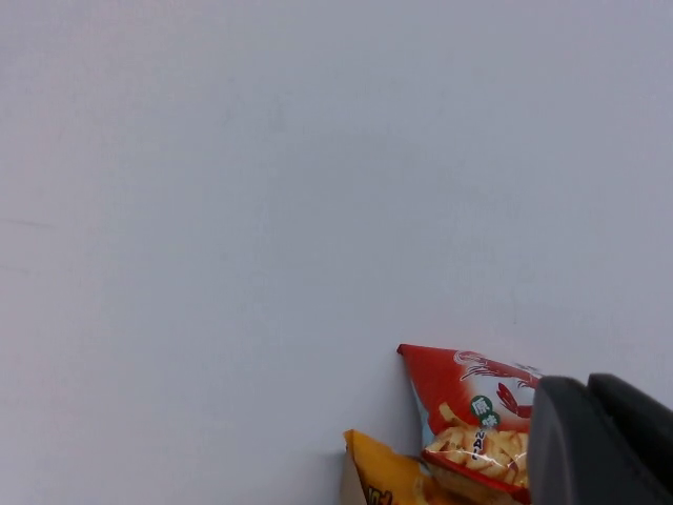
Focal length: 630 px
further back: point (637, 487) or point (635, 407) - Point (635, 407).
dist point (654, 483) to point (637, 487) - 3 mm.
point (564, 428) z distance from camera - 92 mm.
